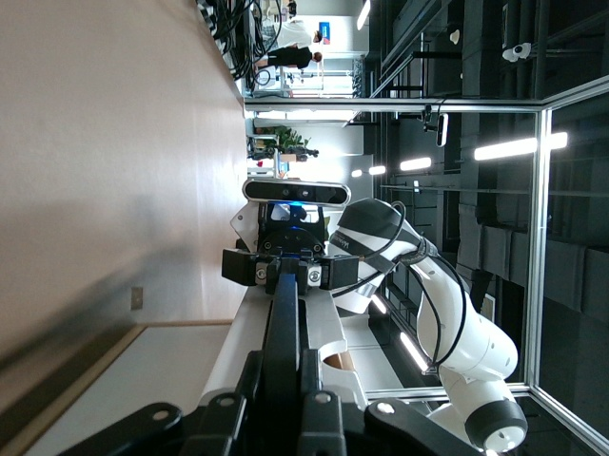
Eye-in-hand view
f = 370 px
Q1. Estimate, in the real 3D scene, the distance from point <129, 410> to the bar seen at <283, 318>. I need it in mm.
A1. 147 millimetres

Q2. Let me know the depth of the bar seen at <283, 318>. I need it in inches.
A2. 6.6 inches

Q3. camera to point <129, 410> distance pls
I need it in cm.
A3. 23.7 centimetres

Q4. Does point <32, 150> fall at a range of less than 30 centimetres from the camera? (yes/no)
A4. yes

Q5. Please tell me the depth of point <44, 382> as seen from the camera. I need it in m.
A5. 0.232 metres

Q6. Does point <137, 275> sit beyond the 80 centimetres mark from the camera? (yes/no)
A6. no

